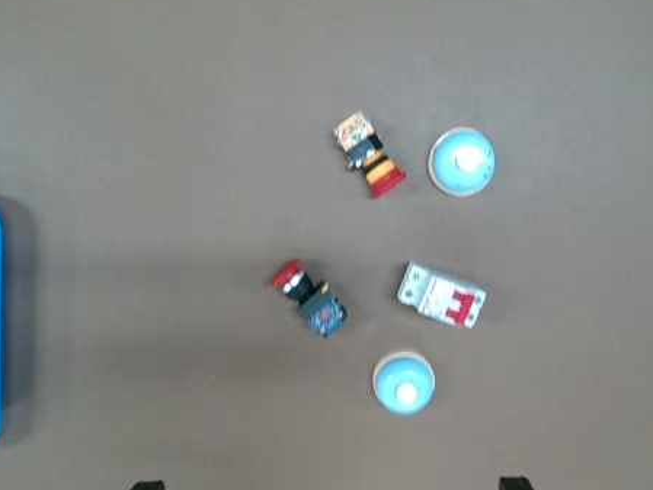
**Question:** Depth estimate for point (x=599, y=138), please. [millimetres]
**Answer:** Approx. 546 mm

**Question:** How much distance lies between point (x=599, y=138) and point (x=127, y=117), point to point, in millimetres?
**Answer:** Approx. 464 mm

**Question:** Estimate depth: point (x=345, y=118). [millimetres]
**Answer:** Approx. 558 mm

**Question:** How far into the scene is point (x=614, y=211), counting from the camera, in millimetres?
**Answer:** Approx. 552 mm

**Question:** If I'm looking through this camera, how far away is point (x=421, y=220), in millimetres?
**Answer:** Approx. 565 mm

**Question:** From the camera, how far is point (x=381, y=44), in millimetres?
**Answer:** Approx. 549 mm

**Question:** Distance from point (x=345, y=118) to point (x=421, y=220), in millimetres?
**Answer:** Approx. 124 mm

